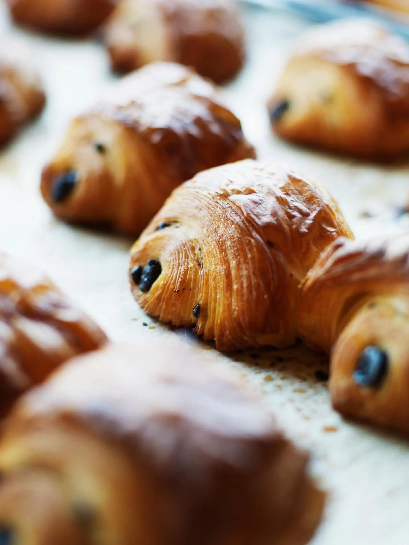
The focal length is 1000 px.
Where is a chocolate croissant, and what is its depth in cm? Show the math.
Location: (234, 253)
Endpoints: (146, 310), (326, 193)
Size in the image = √((326 − 146)² + (310 − 193)²) = 215 px
Physical size ≈ 8.5 cm
Distance from the camera = focal length × physical size ÷ size in the image = 1000 × 8.5 ÷ 215 = 39.5 cm
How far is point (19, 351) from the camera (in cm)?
32.1
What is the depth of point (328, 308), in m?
0.370
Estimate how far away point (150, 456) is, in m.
0.274
